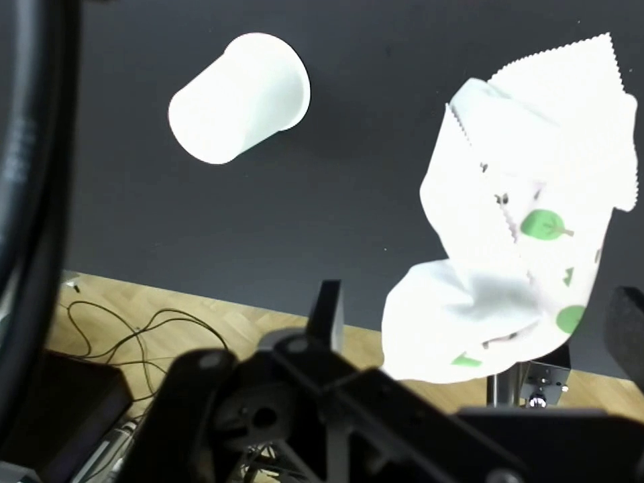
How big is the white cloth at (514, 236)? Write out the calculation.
Actual span ≈ 16.7 cm
Edge pixels: (472, 378), (573, 44)
Span in the image = √((573 - 472)² + (378 - 44)²) = 349 px
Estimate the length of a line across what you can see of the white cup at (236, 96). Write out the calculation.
Actual span ≈ 7.5 cm
Edge pixels: (216, 59), (261, 140)
Span in the image = √((261 - 216)² + (140 - 59)²) = 93 px
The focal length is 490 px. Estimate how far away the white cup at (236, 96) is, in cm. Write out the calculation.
Depth = focal length × actual span / span in the image = 490 × 7.5 / 93 = 39.5 cm
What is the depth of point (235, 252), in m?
0.596
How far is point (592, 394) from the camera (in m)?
1.622
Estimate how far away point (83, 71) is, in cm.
49.8
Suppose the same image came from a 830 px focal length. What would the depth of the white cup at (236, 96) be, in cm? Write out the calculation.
Depth = focal length × actual span / span in the image = 830 × 7.5 / 93 = 66.9 cm
